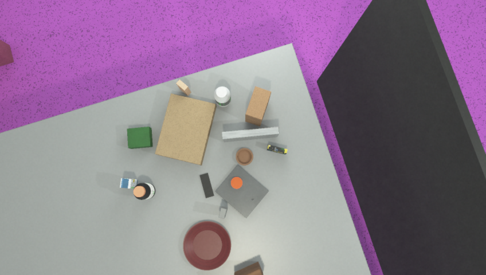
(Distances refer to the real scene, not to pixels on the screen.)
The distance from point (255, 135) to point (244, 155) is 102 millimetres.
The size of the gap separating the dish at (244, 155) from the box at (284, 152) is 44 millimetres.
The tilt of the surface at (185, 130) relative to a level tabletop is 0 degrees.
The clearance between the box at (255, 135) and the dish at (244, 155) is 24 millimetres.
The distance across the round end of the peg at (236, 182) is 34 millimetres.
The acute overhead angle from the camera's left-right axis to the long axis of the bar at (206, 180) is 74 degrees.
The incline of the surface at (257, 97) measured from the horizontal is 0 degrees.
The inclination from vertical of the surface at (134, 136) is 90 degrees.
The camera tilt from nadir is 7 degrees.
